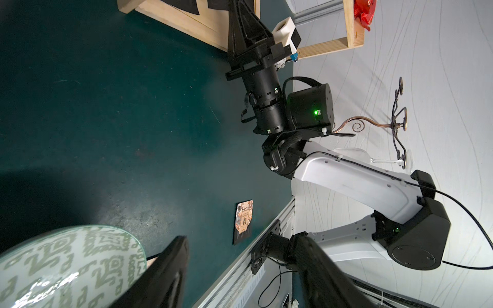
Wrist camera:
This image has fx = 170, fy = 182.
Operator: By how much, and which way, is the green-patterned bowl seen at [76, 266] off to the side of the gripper?
Robot: Left 6.1 inches
Operator: How far off is the green-patterned bowl from whoever took this picture?
Robot: ~6.3 inches
Operator: To line the tool tip up with the green-patterned bowl, do you move up or down in the image?
Robot: Down
